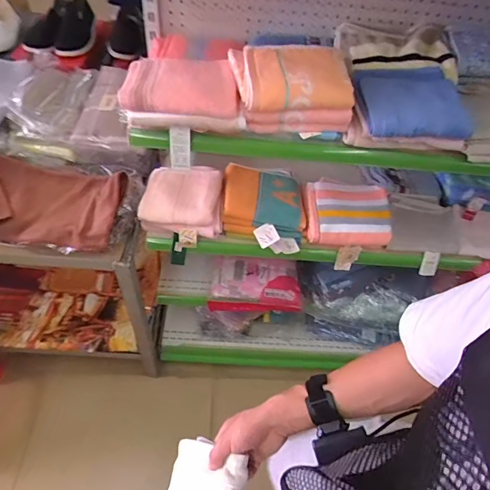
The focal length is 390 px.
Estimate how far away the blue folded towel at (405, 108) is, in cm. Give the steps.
Edges: (357, 105), (463, 105)
Real size ≈ 19.7 cm
Size in the image = 463 − 357 = 106 px
Distance = focal length × real size / size in the image = 390 × 19.7 / 106 = 72.5 cm
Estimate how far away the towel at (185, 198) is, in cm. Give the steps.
Edges: (138, 206), (221, 205)
Real size ≈ 20.4 cm
Size in the image = √((221 − 138)² + (206 − 205)²) = 83 px
Distance = focal length × real size / size in the image = 390 × 20.4 / 83 = 95.9 cm
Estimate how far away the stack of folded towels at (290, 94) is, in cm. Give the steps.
Edges: (237, 89), (353, 89)
Real size ≈ 21.0 cm
Size in the image = 353 − 237 = 116 px
Distance = focal length × real size / size in the image = 390 × 21.0 / 116 = 70.6 cm
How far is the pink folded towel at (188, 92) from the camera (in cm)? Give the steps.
Edges: (117, 95), (239, 98)
Real size ≈ 21.6 cm
Size in the image = √((239 − 117)² + (98 − 95)²) = 122 px
Distance = focal length × real size / size in the image = 390 × 21.6 / 122 = 69.0 cm
